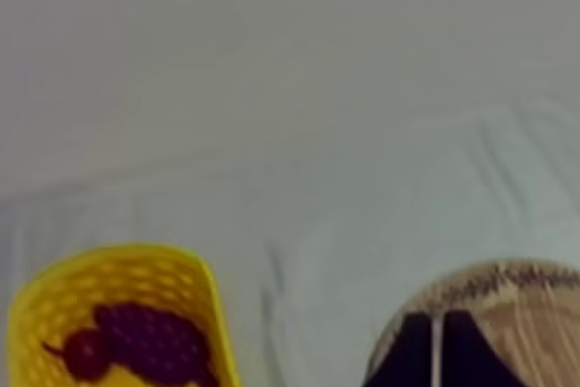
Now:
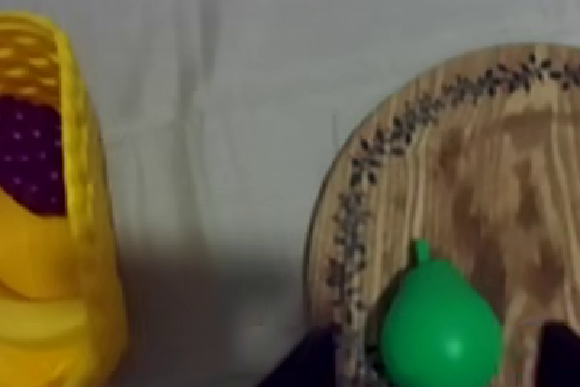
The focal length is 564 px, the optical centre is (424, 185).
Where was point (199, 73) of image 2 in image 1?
[272, 293]
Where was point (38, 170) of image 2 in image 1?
[172, 353]
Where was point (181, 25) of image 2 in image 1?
[254, 259]
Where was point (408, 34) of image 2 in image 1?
[411, 261]
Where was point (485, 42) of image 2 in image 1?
[463, 262]
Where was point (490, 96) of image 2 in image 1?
[472, 297]
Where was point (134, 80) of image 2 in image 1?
[223, 297]
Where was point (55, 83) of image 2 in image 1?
[180, 294]
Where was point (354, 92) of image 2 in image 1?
[381, 303]
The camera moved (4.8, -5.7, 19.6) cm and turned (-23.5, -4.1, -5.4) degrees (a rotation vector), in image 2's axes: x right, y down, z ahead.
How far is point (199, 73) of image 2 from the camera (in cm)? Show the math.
Same point in image 1: (272, 293)
Lens distortion: too large to triangulate
Depth ≈ 39.1 cm
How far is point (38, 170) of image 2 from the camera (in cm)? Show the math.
Same point in image 1: (172, 353)
Lens distortion: too large to triangulate
Depth ≈ 30.9 cm
